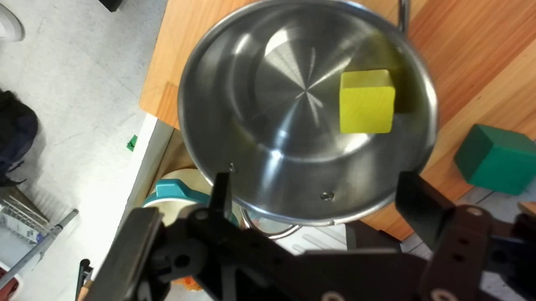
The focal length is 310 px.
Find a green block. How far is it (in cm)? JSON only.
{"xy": [496, 155], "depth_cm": 19.3}
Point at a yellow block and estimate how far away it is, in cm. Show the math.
Pixel: (367, 88)
Endpoints: (339, 101), (393, 101)
Apparent size = 393 − 339 = 54 px
Real size ≈ 2.7 cm
Distance = focal length × real size ÷ apparent size = 310 × 2.7 ÷ 54 = 15.5 cm
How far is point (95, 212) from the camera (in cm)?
131.4
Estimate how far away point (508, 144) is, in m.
0.196
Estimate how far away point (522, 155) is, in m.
0.188
